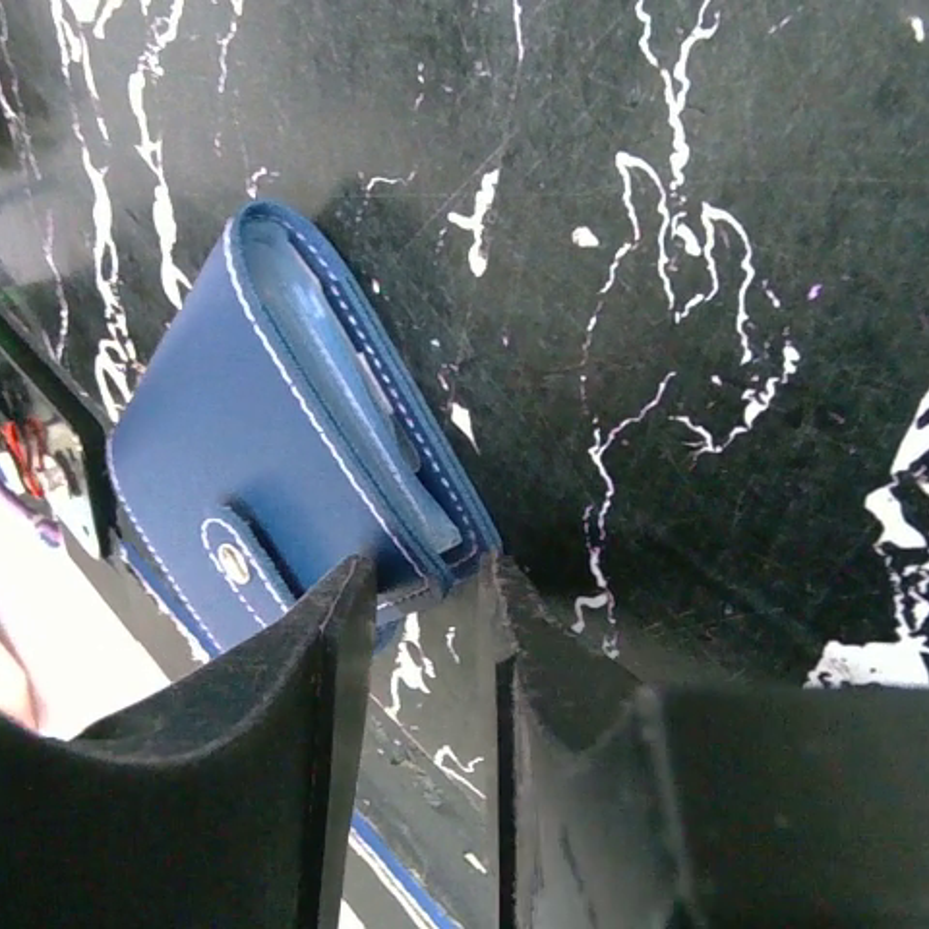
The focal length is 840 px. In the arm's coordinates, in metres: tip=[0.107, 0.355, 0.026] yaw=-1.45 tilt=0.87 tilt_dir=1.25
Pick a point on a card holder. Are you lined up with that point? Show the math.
Card holder: pixel (285, 463)
Spot straight below the gripper: (421, 572)
Gap right in the picture: about -0.025 m
Gap up in the picture: about 0.015 m
Picture right, in the arm's axes = (cos(yaw), sin(yaw)) = (cos(-1.45), sin(-1.45)) = (0.121, -0.993)
Picture up, in the arm's axes = (-sin(yaw), cos(yaw)) = (0.993, 0.121)
Move = gap right * picture right + gap up * picture up = -0.025 * (0.121, -0.993) + 0.015 * (0.993, 0.121) = (0.012, 0.027) m
New position = tip + move = (0.107, 0.355) + (0.012, 0.027) = (0.119, 0.382) m
Distance to move = sqrt(0.012^2 + 0.027^2) = 0.030 m
Lined up (within 0.02 m)? 0.030 >= 0.02, so no
